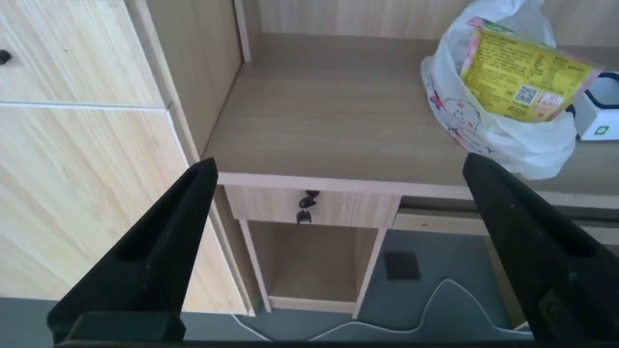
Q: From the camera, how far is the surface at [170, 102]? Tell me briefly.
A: Relative to the camera, the surface at [170, 102] sits at a depth of 0.386 metres.
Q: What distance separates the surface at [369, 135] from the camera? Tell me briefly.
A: The surface at [369, 135] is at a depth of 0.509 metres.
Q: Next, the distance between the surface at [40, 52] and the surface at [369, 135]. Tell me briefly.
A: Taking depth into account, the surface at [40, 52] and the surface at [369, 135] are 0.428 metres apart.
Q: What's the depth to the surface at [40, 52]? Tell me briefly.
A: In camera coordinates, the surface at [40, 52] has a depth of 0.334 metres.
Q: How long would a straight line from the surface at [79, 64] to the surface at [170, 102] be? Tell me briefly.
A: As the crow flies, the surface at [79, 64] to the surface at [170, 102] is 0.098 metres.
